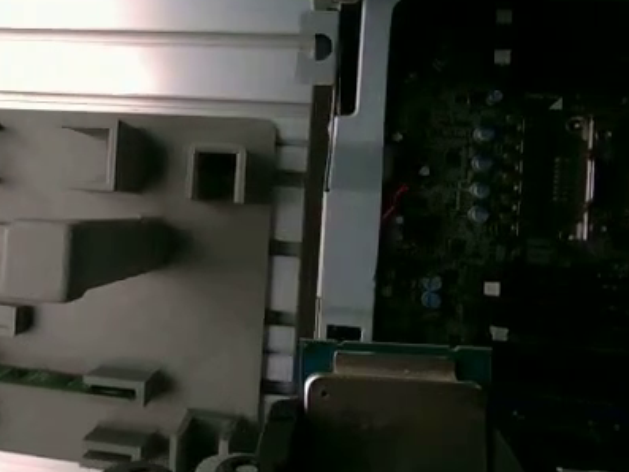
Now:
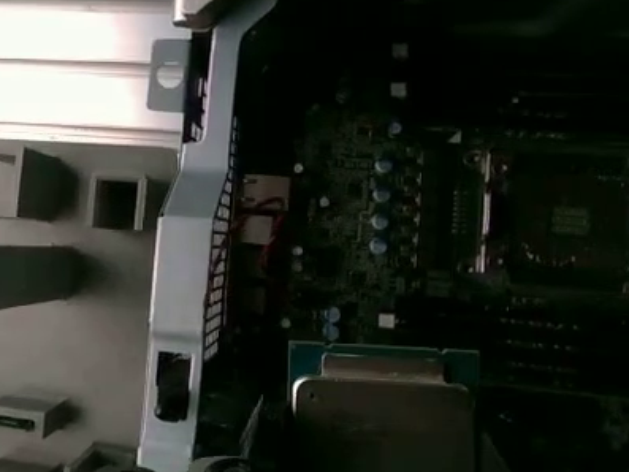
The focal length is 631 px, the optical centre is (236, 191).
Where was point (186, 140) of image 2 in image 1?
[338, 113]
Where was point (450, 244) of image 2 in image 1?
[551, 212]
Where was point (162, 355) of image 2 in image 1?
[332, 328]
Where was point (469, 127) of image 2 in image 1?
[571, 94]
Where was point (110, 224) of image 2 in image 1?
[206, 196]
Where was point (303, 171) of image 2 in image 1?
[402, 140]
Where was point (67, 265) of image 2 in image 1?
[160, 237]
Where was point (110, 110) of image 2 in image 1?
[197, 80]
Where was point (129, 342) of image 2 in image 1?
[224, 314]
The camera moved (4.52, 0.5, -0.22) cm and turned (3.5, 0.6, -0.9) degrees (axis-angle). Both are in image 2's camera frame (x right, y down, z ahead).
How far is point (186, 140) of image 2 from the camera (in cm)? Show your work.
In image 1: (338, 113)
Lens distortion: small
With the camera's turn undone = (338, 113) rotated by (-3.5, -0.6, 0.9) degrees = (332, 154)
Shift in x = 332 - 186 = 146 px
Pixels from centre = 332 - 236 = 96 px
Depth = (focal length * move right - pixels from centre * move ahead) / shift = (631 * 4.52 - 96 * (-0.22)) / 146 = (2852.12 - (-21.12)) / 146 = 2873.24 / 146 = 19.7 cm
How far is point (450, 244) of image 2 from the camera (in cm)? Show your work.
In image 1: (551, 212)
Lens distortion: small
With the camera's turn undone = (551, 212) rotated by (-3.5, -0.6, 0.9) degrees = (543, 255)
Shift in x = 543 - 450 = 93 px
Pixels from centre = 543 - 236 = 307 px
Depth = (focal length * move right - pixels from centre * move ahead) / shift = (631 * 4.52 - 307 * (-0.22)) / 93 = (2852.12 - (-67.54)) / 93 = 2919.66 / 93 = 31.4 cm
